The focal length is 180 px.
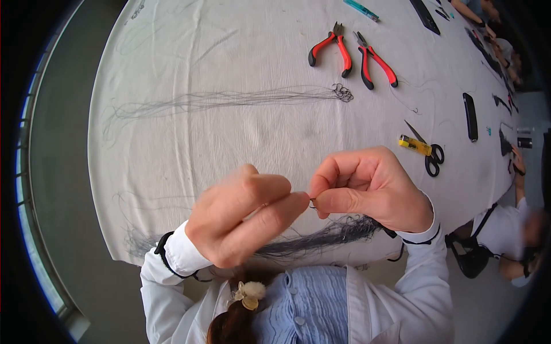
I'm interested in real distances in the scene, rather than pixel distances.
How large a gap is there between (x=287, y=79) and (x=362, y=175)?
186 mm

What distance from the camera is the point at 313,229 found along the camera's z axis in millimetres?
268

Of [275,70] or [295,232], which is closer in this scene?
[275,70]

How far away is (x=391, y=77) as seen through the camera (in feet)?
0.784

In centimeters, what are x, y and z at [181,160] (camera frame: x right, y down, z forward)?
(-16.3, -2.1, 23.8)

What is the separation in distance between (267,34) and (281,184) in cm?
26.6

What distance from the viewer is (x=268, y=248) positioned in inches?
10.46

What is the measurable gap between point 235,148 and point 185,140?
0.084 meters

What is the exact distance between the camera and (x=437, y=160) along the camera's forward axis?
264 mm

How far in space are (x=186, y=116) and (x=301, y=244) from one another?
0.890ft

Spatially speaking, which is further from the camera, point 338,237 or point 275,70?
point 338,237

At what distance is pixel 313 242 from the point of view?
10.51 inches

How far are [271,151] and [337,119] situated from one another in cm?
10.9

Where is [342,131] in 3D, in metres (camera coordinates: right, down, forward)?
(0.082, -0.063, 0.250)

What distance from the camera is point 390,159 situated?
0.389 ft

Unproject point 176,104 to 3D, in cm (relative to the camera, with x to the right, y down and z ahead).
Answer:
(-17.6, -11.1, 22.6)

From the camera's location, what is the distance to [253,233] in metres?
0.085

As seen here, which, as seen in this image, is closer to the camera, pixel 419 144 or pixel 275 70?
pixel 275 70

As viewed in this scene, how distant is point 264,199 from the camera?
0.286 feet

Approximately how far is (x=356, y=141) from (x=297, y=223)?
15.5 cm

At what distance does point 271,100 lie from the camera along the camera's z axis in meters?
0.238
